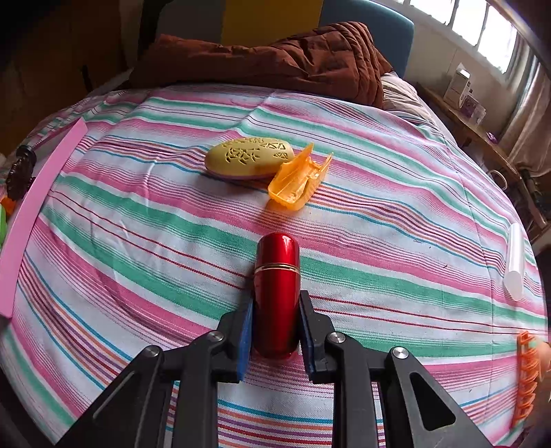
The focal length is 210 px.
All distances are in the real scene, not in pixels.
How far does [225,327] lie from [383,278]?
114mm

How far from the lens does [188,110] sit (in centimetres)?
23.0

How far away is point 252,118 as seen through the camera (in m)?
0.22

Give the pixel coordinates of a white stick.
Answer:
(515, 262)

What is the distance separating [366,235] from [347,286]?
4.8 centimetres

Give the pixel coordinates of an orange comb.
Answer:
(527, 375)

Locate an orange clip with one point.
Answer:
(298,181)

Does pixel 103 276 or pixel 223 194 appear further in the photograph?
pixel 223 194

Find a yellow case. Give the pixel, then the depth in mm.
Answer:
(249, 158), 155 mm

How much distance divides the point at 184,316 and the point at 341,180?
0.17 meters

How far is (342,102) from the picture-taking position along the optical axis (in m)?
0.26

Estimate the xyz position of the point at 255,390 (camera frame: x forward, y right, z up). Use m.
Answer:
(0.094, -0.010, -0.081)

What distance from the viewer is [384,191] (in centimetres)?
18.6

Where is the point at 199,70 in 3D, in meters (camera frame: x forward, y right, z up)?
(0.255, -0.125, 0.288)

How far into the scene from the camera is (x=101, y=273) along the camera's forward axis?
0.11 metres

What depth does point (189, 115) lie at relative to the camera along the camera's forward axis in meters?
0.22

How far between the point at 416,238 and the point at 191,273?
0.19 m

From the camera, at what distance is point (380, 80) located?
0.29 meters

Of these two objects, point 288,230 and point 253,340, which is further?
point 288,230

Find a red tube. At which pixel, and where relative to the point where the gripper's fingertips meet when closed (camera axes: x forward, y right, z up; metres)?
(277, 293), offset (-0.025, 0.000, 0.010)

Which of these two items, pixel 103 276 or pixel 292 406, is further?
pixel 103 276

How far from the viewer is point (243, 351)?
0.08 meters
